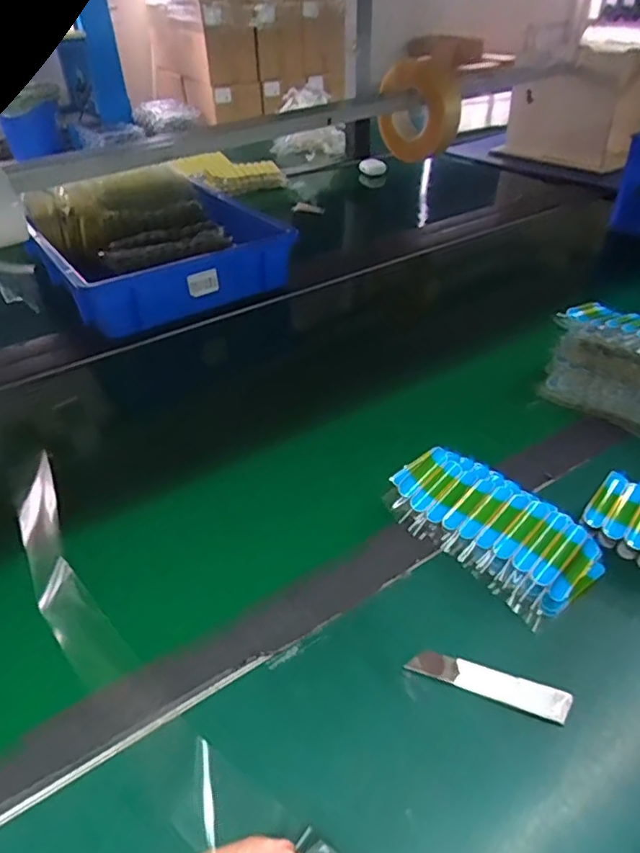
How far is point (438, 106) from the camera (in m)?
0.96
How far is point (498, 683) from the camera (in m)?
0.36
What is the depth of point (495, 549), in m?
0.44
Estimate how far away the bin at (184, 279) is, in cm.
82.4
